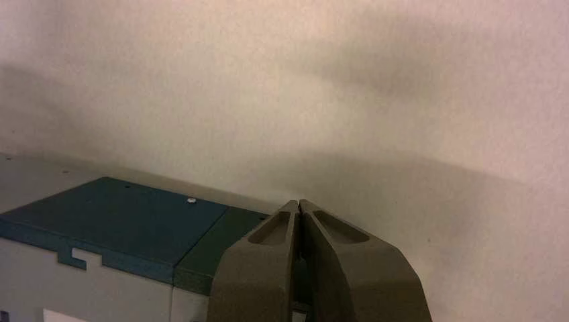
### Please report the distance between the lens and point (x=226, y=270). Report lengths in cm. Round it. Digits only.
7

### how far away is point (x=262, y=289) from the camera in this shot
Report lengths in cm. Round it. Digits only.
7

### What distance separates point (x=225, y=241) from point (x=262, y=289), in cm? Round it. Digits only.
8

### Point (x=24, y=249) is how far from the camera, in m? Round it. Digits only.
0.14

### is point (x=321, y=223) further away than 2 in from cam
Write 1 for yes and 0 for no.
1

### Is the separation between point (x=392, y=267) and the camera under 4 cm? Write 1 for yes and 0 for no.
0

